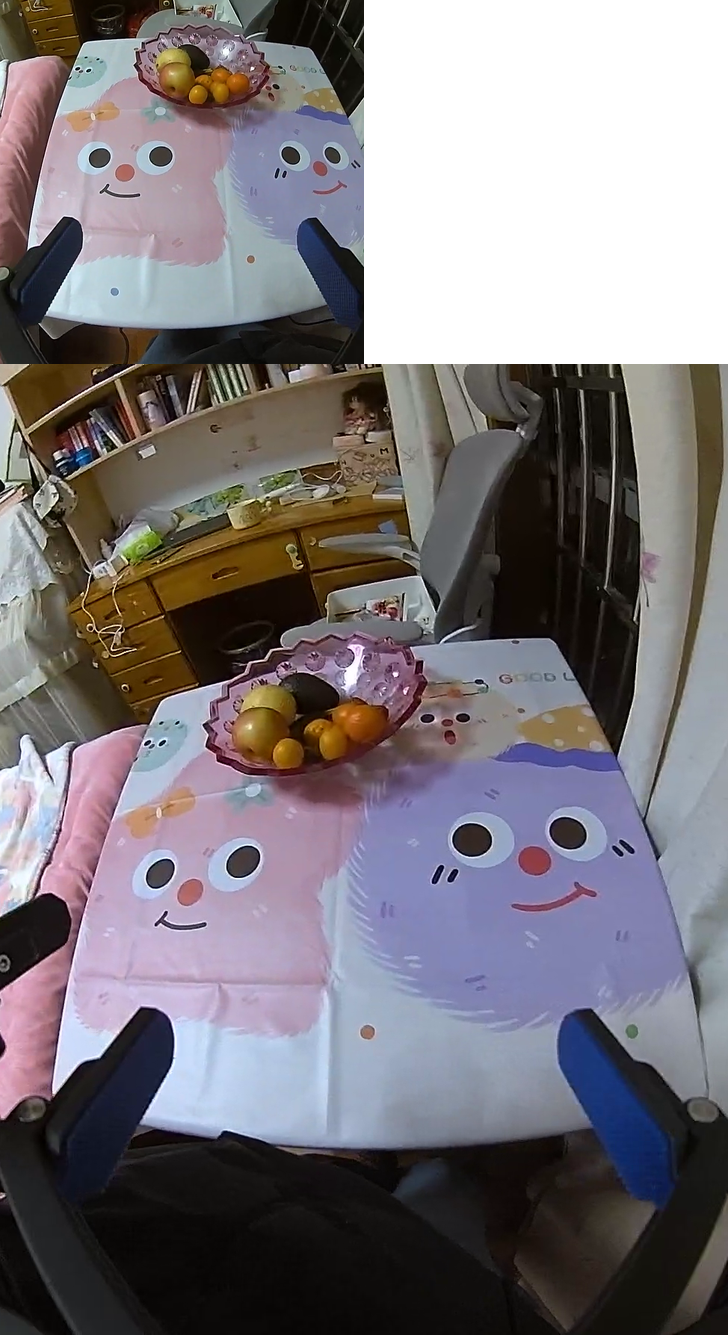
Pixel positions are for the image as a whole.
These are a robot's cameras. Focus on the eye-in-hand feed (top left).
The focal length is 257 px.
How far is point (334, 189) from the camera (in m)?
0.430
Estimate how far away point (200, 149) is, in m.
0.467
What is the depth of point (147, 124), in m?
0.493
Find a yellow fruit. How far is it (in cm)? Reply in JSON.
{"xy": [172, 57], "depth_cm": 48.1}
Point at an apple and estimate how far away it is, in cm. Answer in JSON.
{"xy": [176, 80], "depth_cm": 43.5}
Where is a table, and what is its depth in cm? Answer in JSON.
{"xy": [189, 302], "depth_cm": 32.6}
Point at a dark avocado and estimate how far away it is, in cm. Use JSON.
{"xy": [195, 57], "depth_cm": 53.5}
